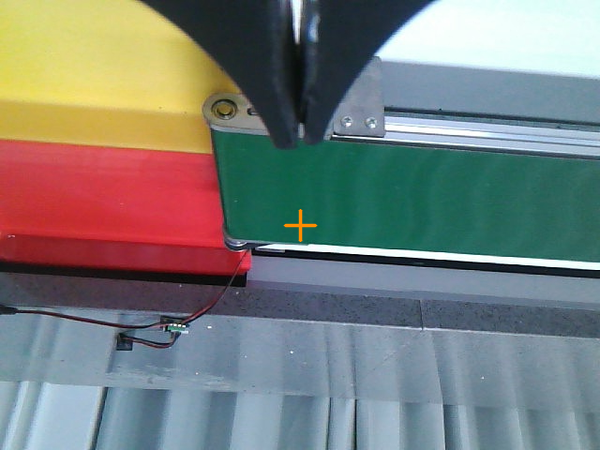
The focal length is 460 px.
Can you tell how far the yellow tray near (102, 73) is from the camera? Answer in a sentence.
The z-distance from the camera to the yellow tray near (102, 73) is 33.8 centimetres.

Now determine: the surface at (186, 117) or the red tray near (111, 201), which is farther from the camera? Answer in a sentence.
Of the surface at (186, 117) and the red tray near (111, 201), the more distant from the viewpoint is the red tray near (111, 201).

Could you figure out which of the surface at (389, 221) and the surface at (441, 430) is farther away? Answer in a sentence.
Out of the surface at (389, 221) and the surface at (441, 430), the one further from the camera is the surface at (441, 430).

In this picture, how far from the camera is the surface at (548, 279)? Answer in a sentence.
The depth of the surface at (548, 279) is 62.9 centimetres.

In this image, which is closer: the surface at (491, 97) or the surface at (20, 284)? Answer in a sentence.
Of the surface at (491, 97) and the surface at (20, 284), the one in front from the camera's view is the surface at (491, 97).

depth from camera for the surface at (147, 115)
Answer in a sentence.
The surface at (147, 115) appears at a camera distance of 37.1 centimetres.

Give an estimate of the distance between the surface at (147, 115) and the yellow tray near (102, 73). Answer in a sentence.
In the real scene, the surface at (147, 115) and the yellow tray near (102, 73) are separated by 4.5 centimetres, point to point.

